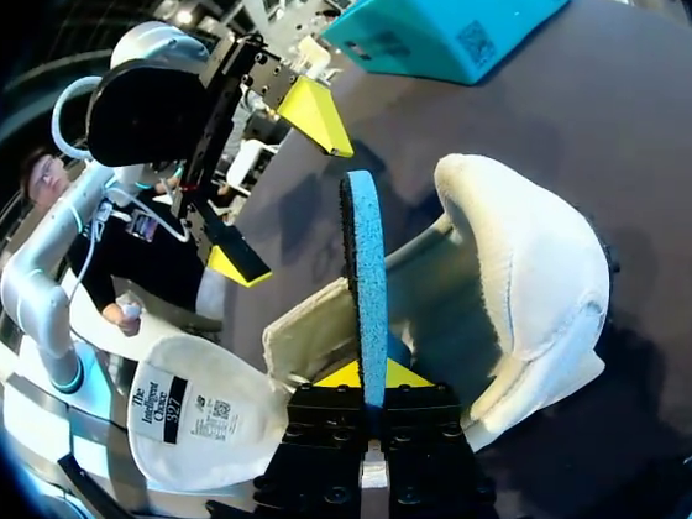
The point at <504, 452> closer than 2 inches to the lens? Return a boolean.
False

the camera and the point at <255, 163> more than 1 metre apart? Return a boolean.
True

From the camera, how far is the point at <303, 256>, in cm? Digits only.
36

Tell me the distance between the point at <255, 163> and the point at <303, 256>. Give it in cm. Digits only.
214

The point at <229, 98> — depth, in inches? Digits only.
5

